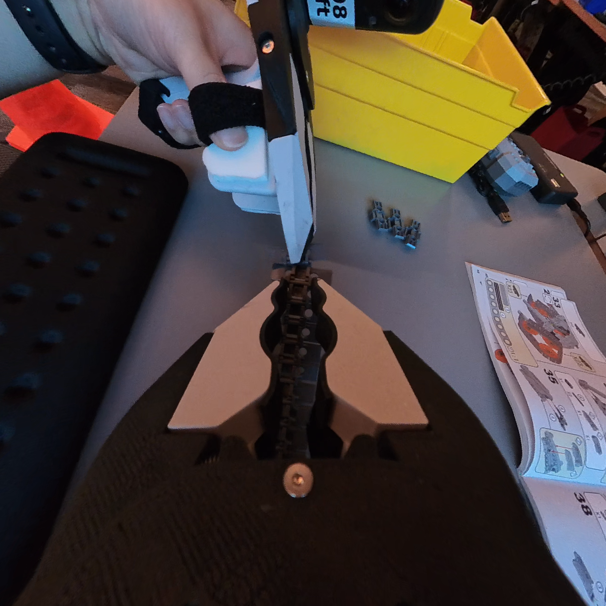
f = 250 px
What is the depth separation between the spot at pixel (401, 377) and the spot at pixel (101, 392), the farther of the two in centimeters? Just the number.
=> 6.0
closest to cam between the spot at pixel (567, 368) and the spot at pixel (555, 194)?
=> spot at pixel (567, 368)
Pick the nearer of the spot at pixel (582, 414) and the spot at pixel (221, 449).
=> spot at pixel (221, 449)
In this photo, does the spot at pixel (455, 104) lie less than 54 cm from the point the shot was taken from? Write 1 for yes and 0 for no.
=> 1
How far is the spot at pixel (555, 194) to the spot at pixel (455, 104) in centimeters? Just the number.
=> 23.0
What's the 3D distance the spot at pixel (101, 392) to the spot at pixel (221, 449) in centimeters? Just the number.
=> 12.0
